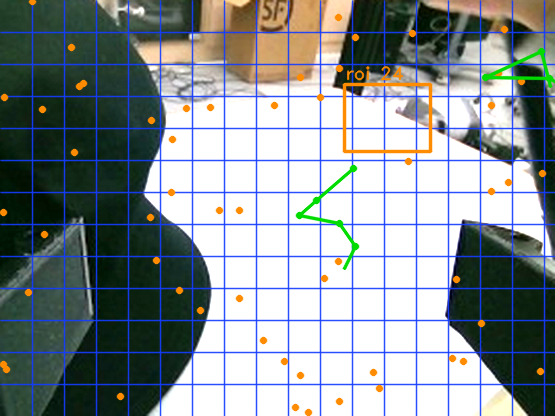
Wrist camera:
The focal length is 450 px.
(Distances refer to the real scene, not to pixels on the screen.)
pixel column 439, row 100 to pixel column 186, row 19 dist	164 cm
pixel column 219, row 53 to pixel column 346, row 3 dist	98 cm
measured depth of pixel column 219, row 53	307 cm
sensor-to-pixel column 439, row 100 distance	215 cm
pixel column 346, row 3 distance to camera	330 cm
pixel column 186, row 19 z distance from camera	284 cm
